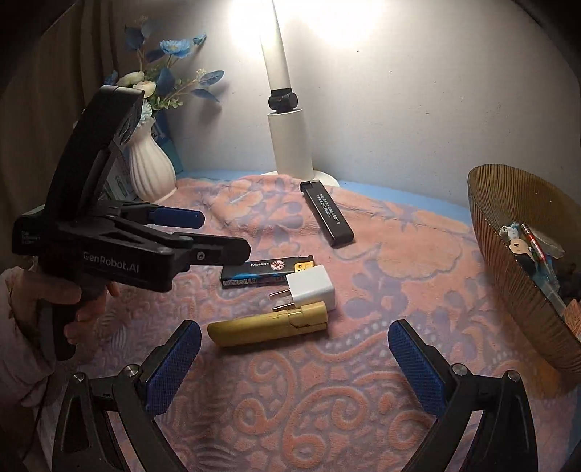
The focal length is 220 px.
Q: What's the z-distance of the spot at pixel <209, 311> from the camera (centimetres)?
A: 17.2
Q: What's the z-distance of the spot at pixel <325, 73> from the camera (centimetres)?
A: 23.0
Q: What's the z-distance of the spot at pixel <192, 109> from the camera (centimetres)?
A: 38.9
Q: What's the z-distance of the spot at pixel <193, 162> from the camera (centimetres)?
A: 50.6
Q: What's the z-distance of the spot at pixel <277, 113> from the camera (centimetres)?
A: 24.0
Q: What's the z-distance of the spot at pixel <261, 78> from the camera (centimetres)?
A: 27.7
